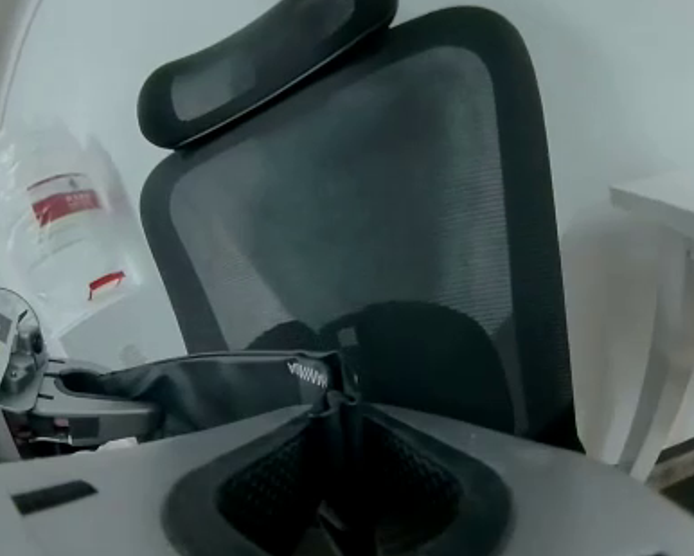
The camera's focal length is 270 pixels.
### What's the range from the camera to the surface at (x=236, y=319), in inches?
From the lens, the surface at (x=236, y=319) is about 13.7 inches away.

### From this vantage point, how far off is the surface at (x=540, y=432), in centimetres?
The surface at (x=540, y=432) has a depth from the camera of 22.4 centimetres.

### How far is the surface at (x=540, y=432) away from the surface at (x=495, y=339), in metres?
The surface at (x=495, y=339) lies at a distance from the surface at (x=540, y=432) of about 0.120 metres.

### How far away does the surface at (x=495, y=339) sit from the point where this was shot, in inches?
From the lens, the surface at (x=495, y=339) is about 9.2 inches away.

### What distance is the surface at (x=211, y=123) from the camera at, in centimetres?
The z-distance from the camera to the surface at (x=211, y=123) is 30.6 centimetres.

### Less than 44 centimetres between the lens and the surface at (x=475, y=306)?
Yes

